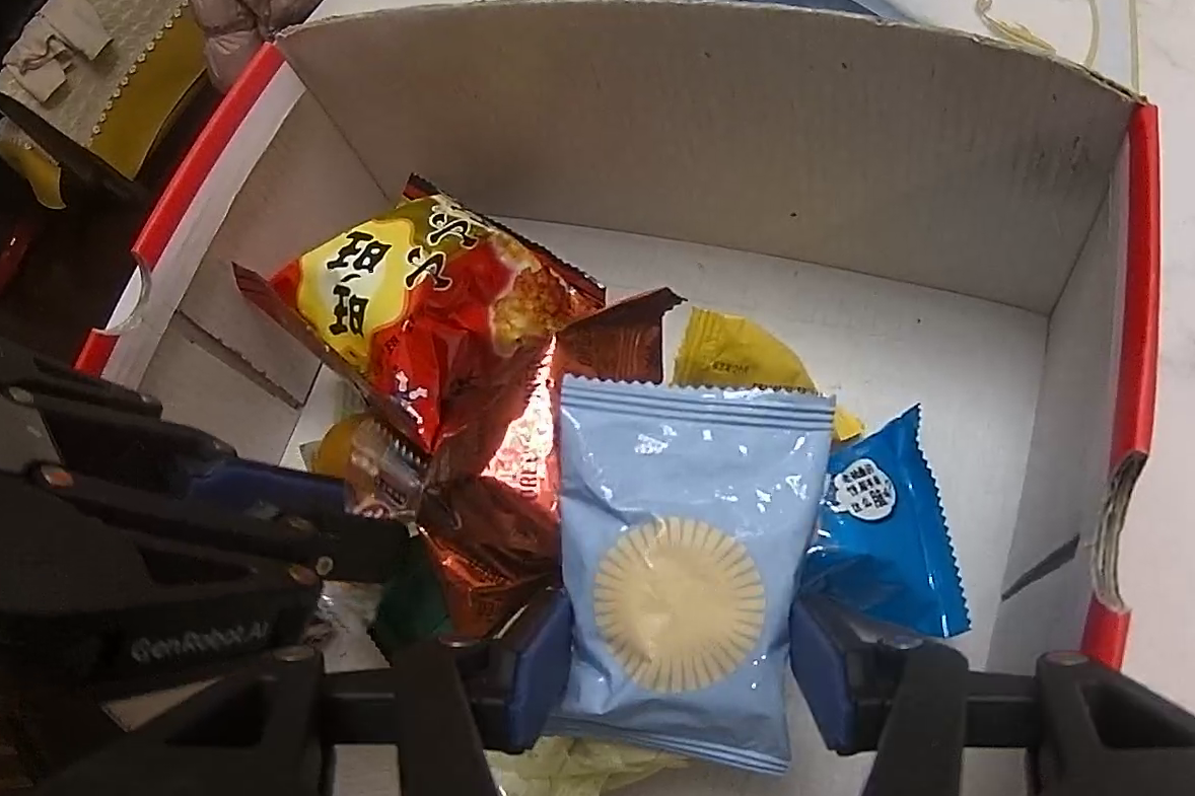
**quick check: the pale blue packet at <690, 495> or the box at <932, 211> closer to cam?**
It looks like the pale blue packet is nearer.

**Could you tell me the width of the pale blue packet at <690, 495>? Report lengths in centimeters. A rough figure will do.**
It measures about 5 centimeters.

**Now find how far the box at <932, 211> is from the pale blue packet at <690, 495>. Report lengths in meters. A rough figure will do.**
Just about 0.13 meters.

